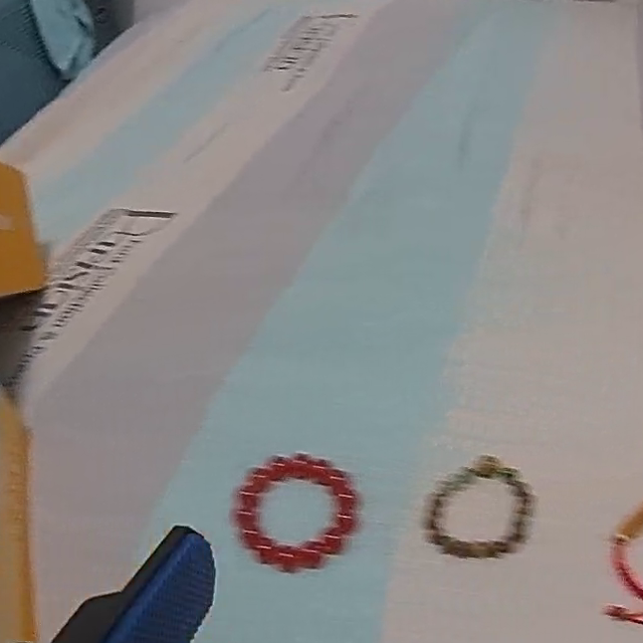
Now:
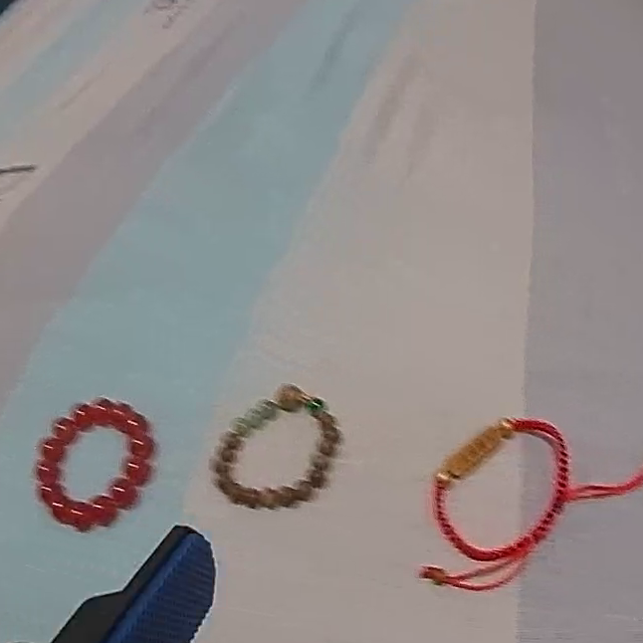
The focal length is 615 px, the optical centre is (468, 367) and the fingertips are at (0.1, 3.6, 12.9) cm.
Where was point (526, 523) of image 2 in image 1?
out of view
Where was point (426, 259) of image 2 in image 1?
[586, 349]
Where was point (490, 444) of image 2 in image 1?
out of view
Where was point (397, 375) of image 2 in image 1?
[575, 451]
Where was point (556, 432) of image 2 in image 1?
out of view
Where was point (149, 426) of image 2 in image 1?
[352, 481]
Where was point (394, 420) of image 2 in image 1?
[577, 488]
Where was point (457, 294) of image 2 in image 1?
[615, 383]
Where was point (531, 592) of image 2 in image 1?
out of view
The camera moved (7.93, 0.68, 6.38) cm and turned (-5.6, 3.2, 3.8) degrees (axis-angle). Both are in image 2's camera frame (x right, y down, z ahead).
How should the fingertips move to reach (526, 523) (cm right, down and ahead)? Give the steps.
Same point in image 1: out of view, so can't triangulate
Depth by eye ≈ 24.9 cm
Right of the camera ≈ 2.4 cm
Down from the camera ≈ 6.5 cm
Offset = (right, down, depth) - fingertips = (2.4, 6.5, 24.9) - (0.1, 3.6, 12.9) = (2.3, 2.9, 12.0) cm
Is that point where the fingertips would close? no
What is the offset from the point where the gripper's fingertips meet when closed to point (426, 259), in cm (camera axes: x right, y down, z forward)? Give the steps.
Same point in image 1: (586, 349)
Lens distortion: small
Without the rotation = (586, 349) rotated by (5.6, -3.2, -3.8) degrees = (548, 282)
Shift in x = 548 - 426 = 122 px
Pixels from centre = 548 - 468 = 80 px
Depth = (focal length * move right - pixels from centre * move ahead) / shift = (615 * 7.93 - 80 * 6.38) / 122 = (4876.95 - 510.4) / 122 = 4366.55 / 122 = 35.8 cm
Right of the camera = (x - centre x) * depth / focal length = (426 - 468) * 35.8 / 615 = -2.4 cm
Down from the camera = (y - centre y) * depth / focal length = (259 - 367) * 35.8 / 615 = -6.3 cm
Offset = (right, down, depth) - fingertips = (-2.4, -6.3, 35.8) - (0.1, 3.6, 12.9) = (-2.5, -9.9, 22.9) cm
Is that point where the fingertips would close? no
